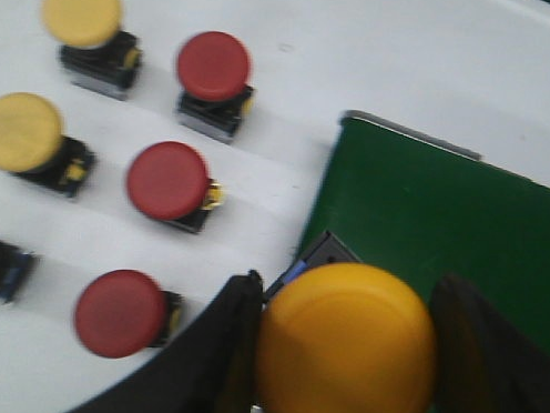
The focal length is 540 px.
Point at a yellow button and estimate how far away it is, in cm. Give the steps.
Position in the image: (345, 352)
Edges: (256, 363), (435, 363)
Size in pixels = 435 - 256 = 179 px
Real size ≈ 3.7 cm
Depth = focal length × real size / size in pixels = 540 × 3.7 / 179 = 11.2 cm
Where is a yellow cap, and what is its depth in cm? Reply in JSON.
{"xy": [82, 9], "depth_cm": 27.3}
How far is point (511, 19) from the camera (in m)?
0.42
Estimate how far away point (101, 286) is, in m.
0.24
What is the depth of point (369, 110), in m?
0.37
